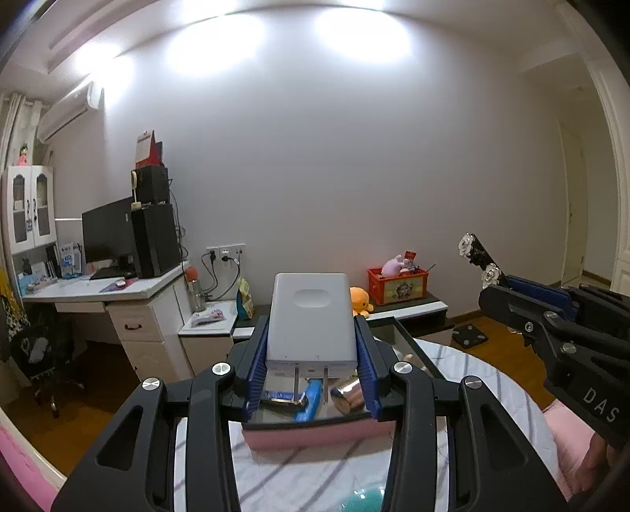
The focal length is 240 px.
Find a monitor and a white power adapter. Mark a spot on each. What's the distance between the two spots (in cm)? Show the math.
Monitor: pixel (110, 236), depth ≈ 114.6 cm
White power adapter: pixel (311, 316), depth ≈ 10.5 cm
Gap across the image ≈ 126.5 cm
Depth gap = 114.6 − 10.5 = 104.1 cm
Straight-line distance = √(gap across the image² + depth gap²) = √(126.5² + 104.1²) = 163.8 cm
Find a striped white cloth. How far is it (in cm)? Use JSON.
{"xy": [315, 468], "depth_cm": 21.3}
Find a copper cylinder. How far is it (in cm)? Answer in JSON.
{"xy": [347, 395], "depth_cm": 29.2}
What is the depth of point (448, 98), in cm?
128.3
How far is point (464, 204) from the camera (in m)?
1.468
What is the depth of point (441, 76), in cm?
123.6
